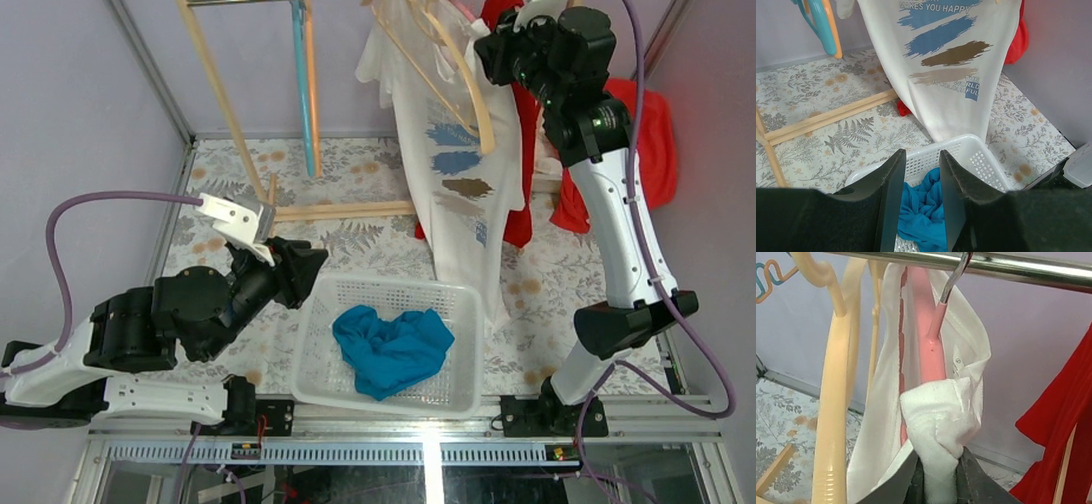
Operator: is the spot at pixel column 826, row 398 more distant from the lens than the rail at column 1051, row 270
True or false?
Robot: true
Operator: Say which is nearer to the lens: the spot at pixel column 767, row 384 or the spot at pixel column 890, row 425.
Robot: the spot at pixel column 890, row 425
Operator: Is the distance from the camera to the spot at pixel column 959, row 349 smaller than the distance from the camera to the spot at pixel column 1038, row 357? True or false?
Robot: true
Operator: At what distance from the camera does the spot at pixel column 897, row 346 appear?
Robot: 18.4 cm
Operator: How far is it from the rail at column 1051, row 270 over to the spot at pixel column 890, row 425?
Robot: 10.6 cm
